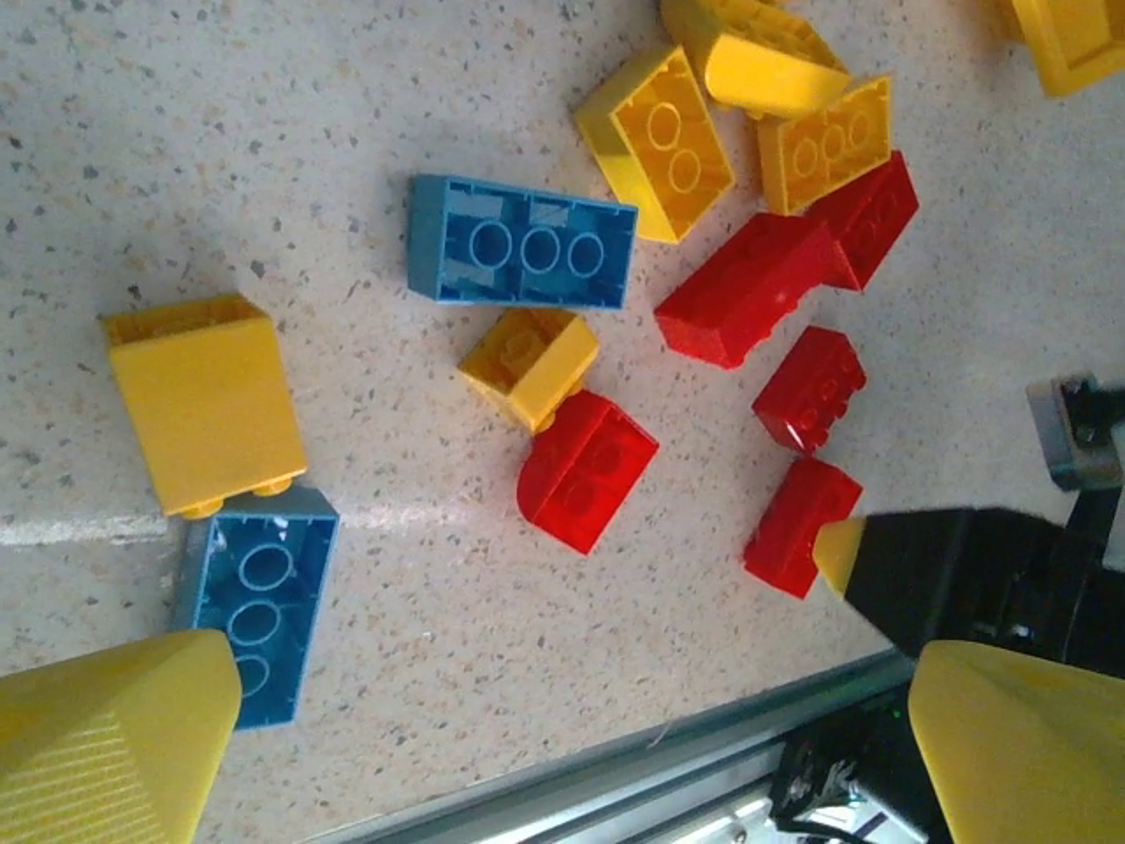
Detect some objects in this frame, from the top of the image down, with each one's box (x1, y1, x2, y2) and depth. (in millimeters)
1. yellow toy brick: [661, 0, 851, 118], 199 mm
2. yellow toy brick: [575, 47, 735, 243], 200 mm
3. yellow toy brick: [756, 76, 891, 215], 244 mm
4. red toy brick: [805, 151, 919, 292], 274 mm
5. blue toy brick: [408, 174, 638, 309], 178 mm
6. red toy brick: [656, 215, 840, 369], 236 mm
7. yellow toy brick: [102, 294, 308, 519], 143 mm
8. yellow toy brick: [459, 308, 599, 433], 196 mm
9. red toy brick: [752, 325, 867, 454], 291 mm
10. red toy brick: [517, 390, 659, 554], 228 mm
11. blue toy brick: [172, 487, 339, 730], 176 mm

